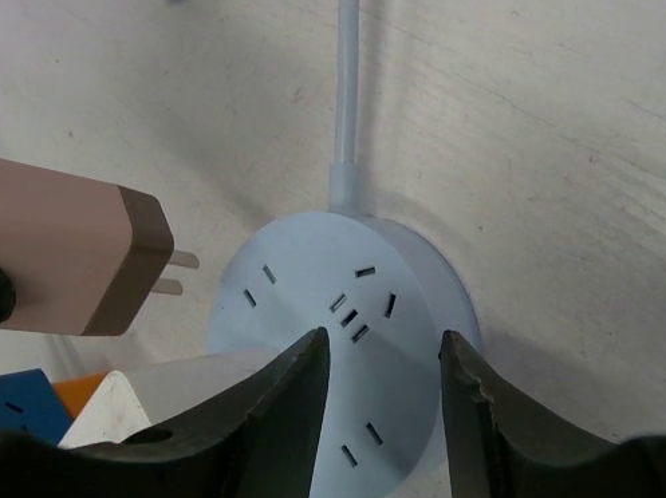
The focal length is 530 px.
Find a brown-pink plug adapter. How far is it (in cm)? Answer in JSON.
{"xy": [74, 249], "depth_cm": 12.8}
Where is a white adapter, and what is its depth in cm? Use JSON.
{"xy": [357, 276], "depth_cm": 16.3}
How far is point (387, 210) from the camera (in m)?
0.193
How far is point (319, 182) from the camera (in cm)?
20.9
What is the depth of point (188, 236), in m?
0.249
